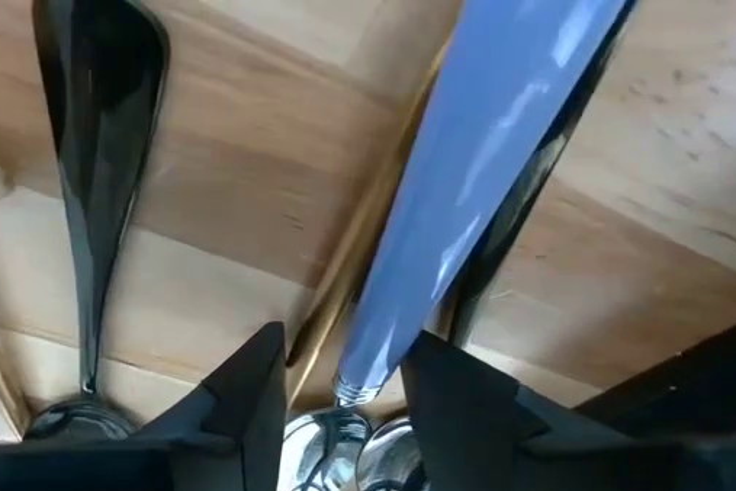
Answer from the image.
<question>Which side edge of the image does the blue handle at (524, 41) manage to be nearer to than the dark spoon at (102, 37), left or right?</question>
<answer>right</answer>
<question>Tallying items from right to left across the image, does the dark spoon at (102, 37) get tallied before the blue handle at (524, 41)?</question>
<answer>no</answer>
